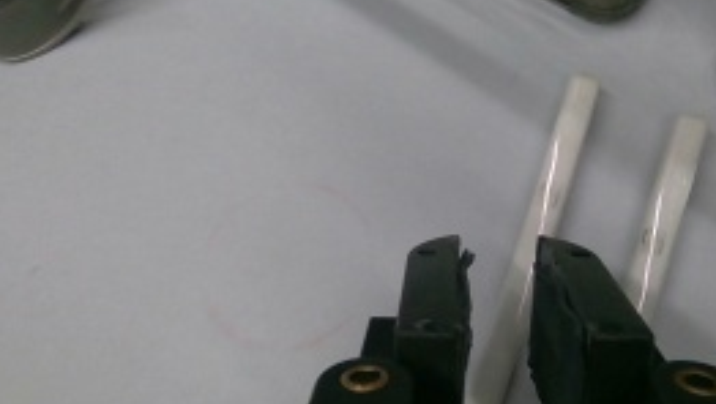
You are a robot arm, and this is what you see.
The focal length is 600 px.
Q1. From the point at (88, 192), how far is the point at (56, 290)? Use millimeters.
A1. 25 millimeters

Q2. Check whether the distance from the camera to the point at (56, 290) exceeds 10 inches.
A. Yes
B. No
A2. B

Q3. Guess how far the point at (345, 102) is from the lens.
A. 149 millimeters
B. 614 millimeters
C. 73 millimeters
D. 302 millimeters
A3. A

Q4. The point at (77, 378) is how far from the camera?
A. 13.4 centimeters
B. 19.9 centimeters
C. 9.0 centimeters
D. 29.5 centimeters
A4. A

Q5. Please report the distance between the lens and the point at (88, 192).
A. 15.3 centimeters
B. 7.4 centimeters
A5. A

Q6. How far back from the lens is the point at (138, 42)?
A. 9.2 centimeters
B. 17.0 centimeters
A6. B

